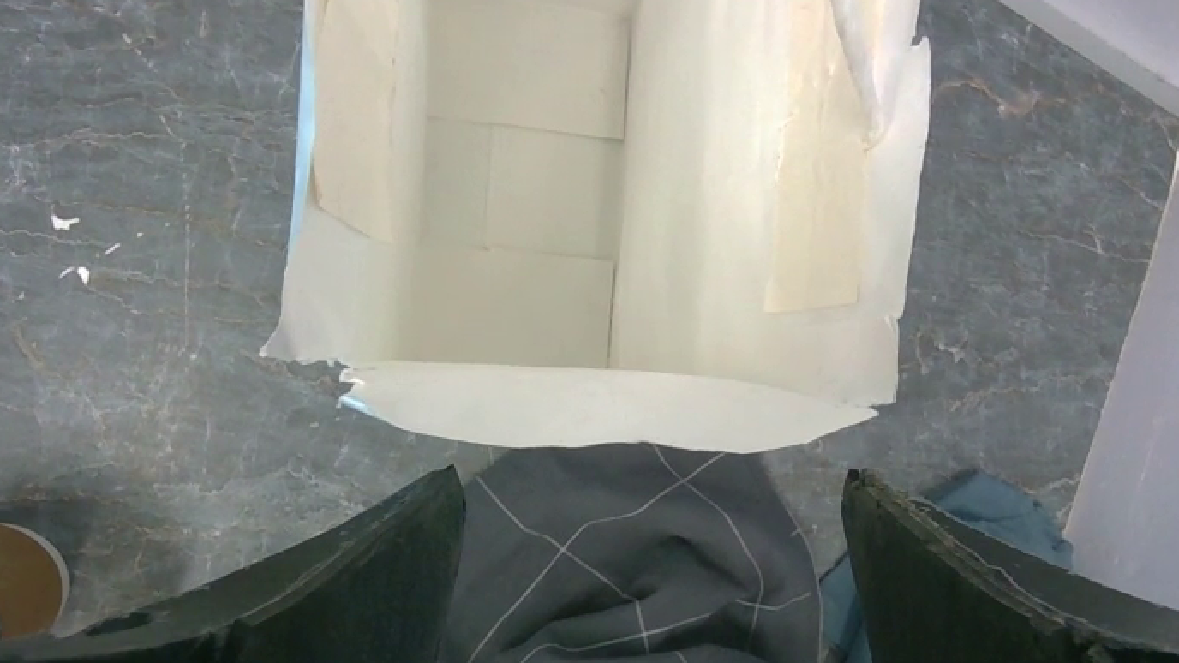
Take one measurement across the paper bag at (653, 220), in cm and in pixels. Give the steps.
True size ≈ 12.8 cm
Opposite edges: (293, 220), (914, 220)
Size in the image = 914 - 293 = 621 px
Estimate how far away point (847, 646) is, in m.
0.45
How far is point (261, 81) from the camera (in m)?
0.36
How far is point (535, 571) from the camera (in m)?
0.40
